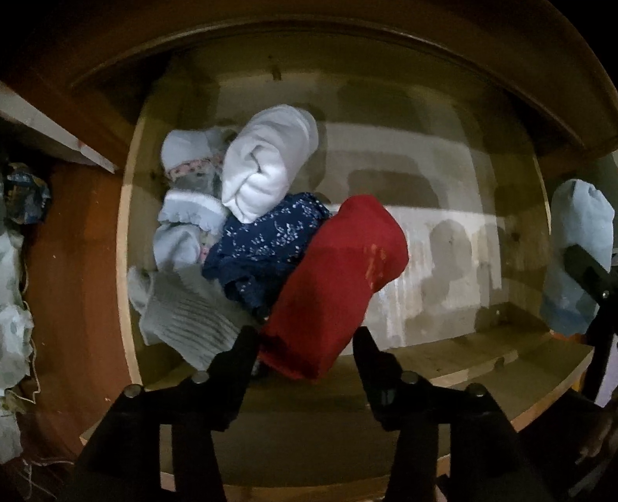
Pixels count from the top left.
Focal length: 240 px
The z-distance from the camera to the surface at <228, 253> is 159 millimetres.
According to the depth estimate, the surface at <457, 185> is 212 millimetres from the camera.
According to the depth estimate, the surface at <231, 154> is 131 millimetres from the camera.
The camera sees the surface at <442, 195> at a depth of 210 millimetres.
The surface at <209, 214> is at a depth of 164 millimetres.
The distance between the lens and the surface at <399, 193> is 206 millimetres.
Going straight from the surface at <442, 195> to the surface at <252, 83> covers 226 millimetres.
